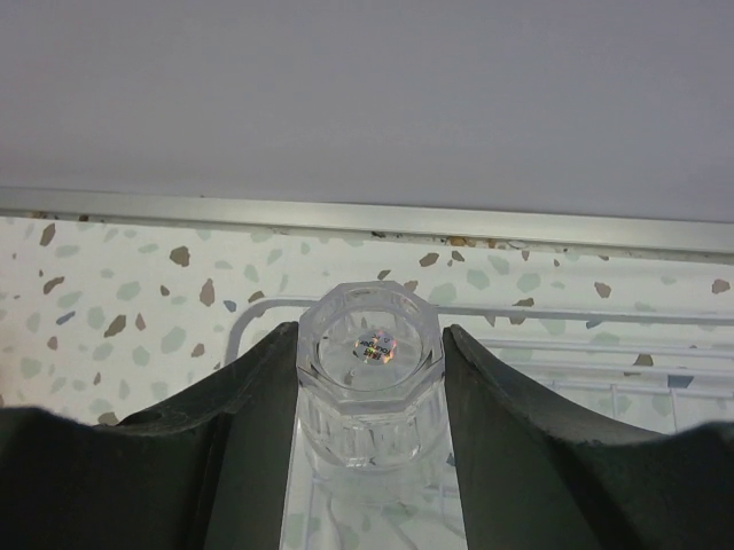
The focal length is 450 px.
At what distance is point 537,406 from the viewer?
8.3cm

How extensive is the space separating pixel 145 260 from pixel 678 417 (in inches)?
14.70

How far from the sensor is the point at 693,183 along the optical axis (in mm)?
263

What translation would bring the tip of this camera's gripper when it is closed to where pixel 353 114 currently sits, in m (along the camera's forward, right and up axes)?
(0.094, -0.011, 0.109)

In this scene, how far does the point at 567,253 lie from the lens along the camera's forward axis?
0.293m

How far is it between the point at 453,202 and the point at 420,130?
0.084 metres

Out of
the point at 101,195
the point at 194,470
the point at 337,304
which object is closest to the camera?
the point at 194,470

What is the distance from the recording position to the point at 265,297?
0.319m

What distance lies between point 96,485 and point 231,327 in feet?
0.914

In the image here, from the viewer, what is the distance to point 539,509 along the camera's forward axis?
0.217ft

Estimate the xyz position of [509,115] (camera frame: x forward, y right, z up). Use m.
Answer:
(0.229, 0.068, 0.085)

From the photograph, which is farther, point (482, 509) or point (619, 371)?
point (619, 371)

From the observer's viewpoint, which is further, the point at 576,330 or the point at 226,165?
the point at 226,165

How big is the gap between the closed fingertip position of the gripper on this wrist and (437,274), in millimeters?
161

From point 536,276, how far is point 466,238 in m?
0.053

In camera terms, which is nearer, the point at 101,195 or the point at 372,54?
the point at 372,54

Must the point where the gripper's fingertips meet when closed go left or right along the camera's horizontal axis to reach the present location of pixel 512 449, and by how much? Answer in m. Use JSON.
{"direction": "right", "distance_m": 0.025}

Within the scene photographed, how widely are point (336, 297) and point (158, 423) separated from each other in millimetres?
81

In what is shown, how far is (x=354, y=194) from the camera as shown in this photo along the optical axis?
32.9 centimetres

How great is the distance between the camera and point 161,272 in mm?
341

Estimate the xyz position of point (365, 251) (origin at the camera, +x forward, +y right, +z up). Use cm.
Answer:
(31.8, -0.8, 2.1)

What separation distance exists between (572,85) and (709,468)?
8.14 inches

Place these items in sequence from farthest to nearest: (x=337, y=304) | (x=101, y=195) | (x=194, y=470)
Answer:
(x=101, y=195) > (x=337, y=304) > (x=194, y=470)

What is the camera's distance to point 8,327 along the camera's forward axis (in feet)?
1.140

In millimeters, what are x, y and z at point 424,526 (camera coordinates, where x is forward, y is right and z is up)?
(256, 28, -140)

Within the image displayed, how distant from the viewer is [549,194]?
11.59 inches

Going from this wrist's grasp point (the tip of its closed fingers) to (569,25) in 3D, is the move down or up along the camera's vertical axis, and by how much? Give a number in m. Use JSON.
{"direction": "up", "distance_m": 0.119}
